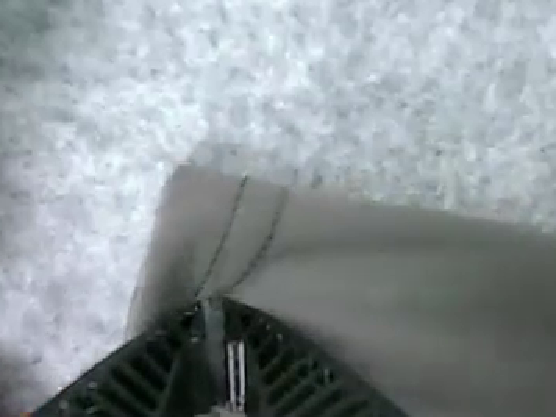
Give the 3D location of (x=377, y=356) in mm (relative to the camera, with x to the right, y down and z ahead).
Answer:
(17, 25, 123)

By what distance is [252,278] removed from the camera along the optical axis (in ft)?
0.389

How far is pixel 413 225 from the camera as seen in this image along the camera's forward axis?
4.61 inches

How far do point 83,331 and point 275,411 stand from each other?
0.041 metres

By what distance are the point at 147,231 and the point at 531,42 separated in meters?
0.068

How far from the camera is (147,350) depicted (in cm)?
11.2

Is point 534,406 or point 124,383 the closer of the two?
point 124,383

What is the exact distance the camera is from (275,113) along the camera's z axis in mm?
112

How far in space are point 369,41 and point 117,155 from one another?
4.3 centimetres

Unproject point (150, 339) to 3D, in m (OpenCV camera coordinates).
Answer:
(-0.020, 0.021, 0.113)

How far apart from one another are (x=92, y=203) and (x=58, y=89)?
1.9 centimetres

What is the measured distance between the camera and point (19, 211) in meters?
0.114

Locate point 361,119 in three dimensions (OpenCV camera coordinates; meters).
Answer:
(0.013, -0.014, 0.113)

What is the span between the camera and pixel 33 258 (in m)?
0.117

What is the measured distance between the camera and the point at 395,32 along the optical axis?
0.109 m

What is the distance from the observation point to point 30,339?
12.1 cm

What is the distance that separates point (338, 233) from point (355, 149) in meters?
0.014

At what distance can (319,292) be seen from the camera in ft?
0.394

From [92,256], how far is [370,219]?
0.046 metres
